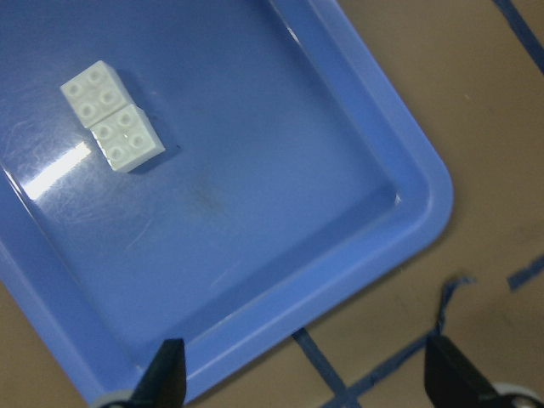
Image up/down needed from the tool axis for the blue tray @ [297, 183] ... Up
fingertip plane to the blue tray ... 11 centimeters
